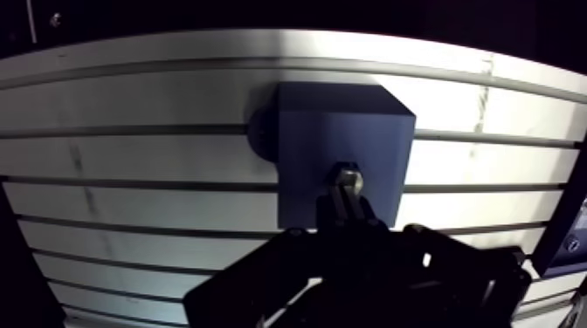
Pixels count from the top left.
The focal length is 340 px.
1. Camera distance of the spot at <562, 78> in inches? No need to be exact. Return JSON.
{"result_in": 9}
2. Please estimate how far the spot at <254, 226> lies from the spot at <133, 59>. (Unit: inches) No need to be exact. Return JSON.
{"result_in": 7}
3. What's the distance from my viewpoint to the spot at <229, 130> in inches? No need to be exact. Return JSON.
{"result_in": 10}
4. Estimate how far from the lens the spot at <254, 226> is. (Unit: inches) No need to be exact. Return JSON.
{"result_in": 11}
